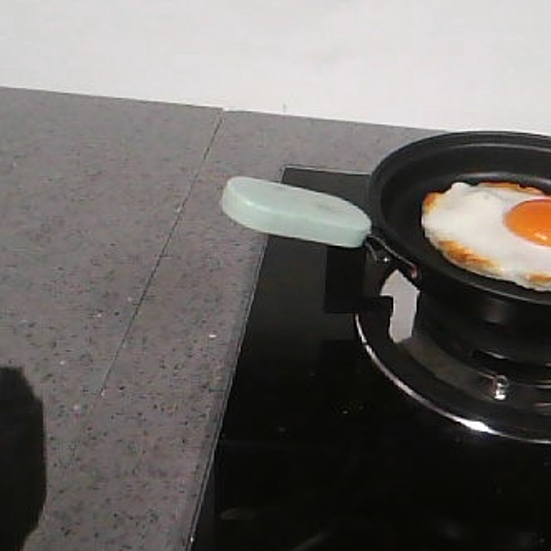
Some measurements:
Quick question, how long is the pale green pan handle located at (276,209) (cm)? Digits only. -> 6.3
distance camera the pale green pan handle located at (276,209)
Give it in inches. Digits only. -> 12.4
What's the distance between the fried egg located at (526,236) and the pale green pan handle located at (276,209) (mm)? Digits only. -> 139
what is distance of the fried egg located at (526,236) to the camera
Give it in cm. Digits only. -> 39.5
